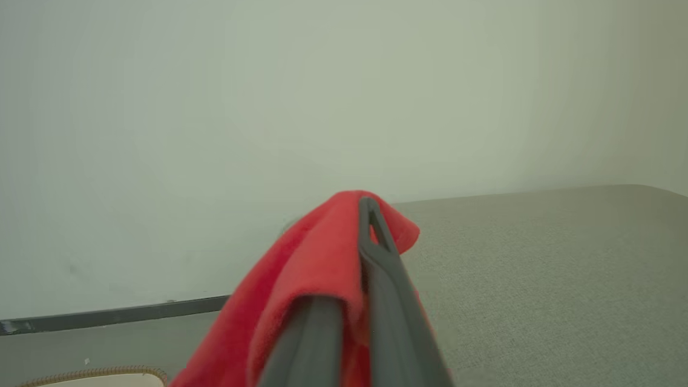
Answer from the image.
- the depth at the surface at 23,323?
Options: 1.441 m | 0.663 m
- 0.663 m
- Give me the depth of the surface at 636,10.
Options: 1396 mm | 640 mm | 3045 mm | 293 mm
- 640 mm
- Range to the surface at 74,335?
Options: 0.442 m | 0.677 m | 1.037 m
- 0.677 m
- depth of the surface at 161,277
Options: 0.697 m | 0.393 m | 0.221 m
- 0.697 m
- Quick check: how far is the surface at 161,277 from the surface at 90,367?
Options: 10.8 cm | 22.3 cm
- 22.3 cm
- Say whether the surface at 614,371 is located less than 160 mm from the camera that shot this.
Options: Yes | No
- No
